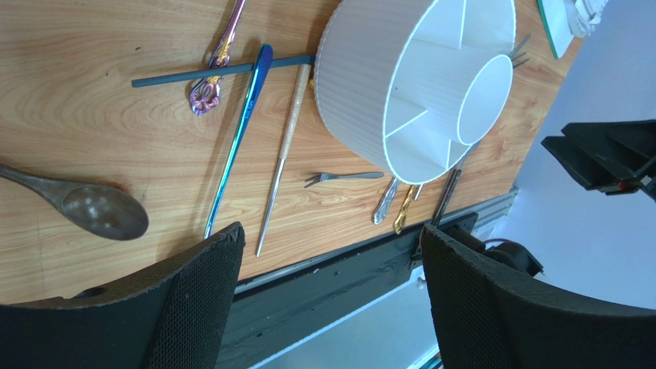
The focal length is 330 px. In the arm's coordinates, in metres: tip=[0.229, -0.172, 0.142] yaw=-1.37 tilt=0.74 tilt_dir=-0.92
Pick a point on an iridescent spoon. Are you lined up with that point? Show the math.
Iridescent spoon: pixel (206, 91)
Spot straight below the gripper: (210, 132)
Gap right in the picture ≈ 0.002 m
Gap up in the picture ≈ 0.030 m
Picture right, in the arm's axes = (cos(yaw), sin(yaw)) = (cos(-1.37), sin(-1.37)) = (0.199, -0.980)
Picture up, in the arm's axes = (-sin(yaw), cos(yaw)) = (0.980, 0.199)
Move = gap right * picture right + gap up * picture up = 0.002 * (0.199, -0.980) + 0.030 * (0.980, 0.199) = (0.030, 0.004) m
New position = tip + move = (0.229, -0.172) + (0.030, 0.004) = (0.259, -0.168) m
Distance to move = sqrt(0.030^2 + 0.004^2) = 0.030 m
Lined up (within 0.02 m)? 0.030 >= 0.02, so no
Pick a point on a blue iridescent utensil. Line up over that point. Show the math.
Blue iridescent utensil: pixel (265, 58)
Spot straight below the gripper: (210, 132)
Gap right in the picture ≈ 0.042 m
Gap up in the picture ≈ 0.048 m
Picture right, in the arm's axes = (cos(yaw), sin(yaw)) = (cos(-1.37), sin(-1.37)) = (0.199, -0.980)
Picture up, in the arm's axes = (-sin(yaw), cos(yaw)) = (0.980, 0.199)
Move = gap right * picture right + gap up * picture up = 0.042 * (0.199, -0.980) + 0.048 * (0.980, 0.199) = (0.055, -0.032) m
New position = tip + move = (0.229, -0.172) + (0.055, -0.032) = (0.284, -0.204) m
Distance to move = sqrt(0.055^2 + (-0.032)^2) = 0.064 m
Lined up before the move (within 0.02 m)? 0.064 >= 0.02, so no
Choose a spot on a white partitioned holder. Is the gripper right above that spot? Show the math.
White partitioned holder: pixel (413, 68)
Spot straight below the gripper: (210, 132)
Gap right in the picture ≈ 0.123 m
Gap up in the picture ≈ 0.041 m
Picture right, in the arm's axes = (cos(yaw), sin(yaw)) = (cos(-1.37), sin(-1.37)) = (0.199, -0.980)
Picture up, in the arm's axes = (-sin(yaw), cos(yaw)) = (0.980, 0.199)
Move = gap right * picture right + gap up * picture up = 0.123 * (0.199, -0.980) + 0.041 * (0.980, 0.199) = (0.065, -0.112) m
New position = tip + move = (0.229, -0.172) + (0.065, -0.112) = (0.294, -0.284) m
Distance to move = sqrt(0.065^2 + (-0.112)^2) = 0.129 m
Lined up (within 0.02 m)? 0.129 >= 0.02, so no
